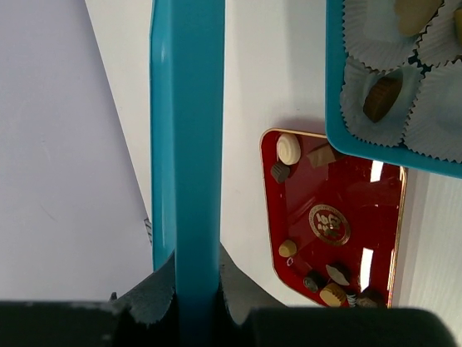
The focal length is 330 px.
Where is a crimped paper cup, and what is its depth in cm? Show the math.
Location: (439, 124)
Endpoints: (437, 68), (437, 157)
Span in pixels = 157 - 68 = 89 px
Physical span ≈ 6.2 cm
Distance = focal length · physical span / span in pixels = 330 · 6.2 / 89 = 23.0 cm
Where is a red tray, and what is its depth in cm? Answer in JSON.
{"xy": [356, 190], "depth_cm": 33.7}
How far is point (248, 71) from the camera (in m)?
0.383
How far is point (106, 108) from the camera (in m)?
0.748
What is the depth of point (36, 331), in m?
0.032
